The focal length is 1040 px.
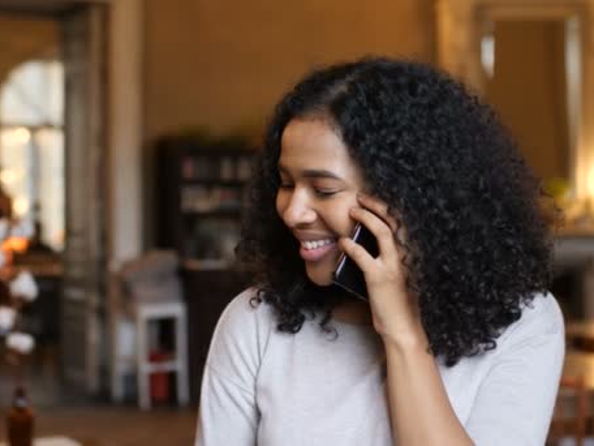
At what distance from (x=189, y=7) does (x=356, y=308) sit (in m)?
8.24

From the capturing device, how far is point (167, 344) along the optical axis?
900 cm

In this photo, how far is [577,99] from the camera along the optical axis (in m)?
10.9

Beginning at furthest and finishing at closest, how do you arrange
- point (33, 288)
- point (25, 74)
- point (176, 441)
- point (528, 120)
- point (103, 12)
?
point (25, 74) → point (528, 120) → point (103, 12) → point (176, 441) → point (33, 288)

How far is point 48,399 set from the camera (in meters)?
8.68

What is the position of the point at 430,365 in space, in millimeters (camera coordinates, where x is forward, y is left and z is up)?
(1449, -185, -198)

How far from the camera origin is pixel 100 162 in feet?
30.1

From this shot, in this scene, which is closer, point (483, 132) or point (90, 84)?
point (483, 132)

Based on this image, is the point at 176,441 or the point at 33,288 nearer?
the point at 33,288

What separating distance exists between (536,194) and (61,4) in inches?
317

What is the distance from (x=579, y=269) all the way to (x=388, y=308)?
32.1 ft

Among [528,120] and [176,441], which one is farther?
[528,120]

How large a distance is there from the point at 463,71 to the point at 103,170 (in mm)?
3780

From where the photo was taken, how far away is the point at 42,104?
56.7ft

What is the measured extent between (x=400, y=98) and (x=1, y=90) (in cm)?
1626

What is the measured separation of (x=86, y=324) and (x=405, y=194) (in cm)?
809

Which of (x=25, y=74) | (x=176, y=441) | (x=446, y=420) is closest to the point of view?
(x=446, y=420)

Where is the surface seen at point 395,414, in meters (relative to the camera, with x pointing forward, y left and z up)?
(1.44, -0.14, -0.26)

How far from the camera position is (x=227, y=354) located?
61.7 inches

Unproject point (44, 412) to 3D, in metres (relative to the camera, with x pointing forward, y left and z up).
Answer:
(8.09, 1.98, -1.49)

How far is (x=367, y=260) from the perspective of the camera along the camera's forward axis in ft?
4.65

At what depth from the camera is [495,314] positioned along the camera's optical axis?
1516mm

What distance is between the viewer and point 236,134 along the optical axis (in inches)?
371
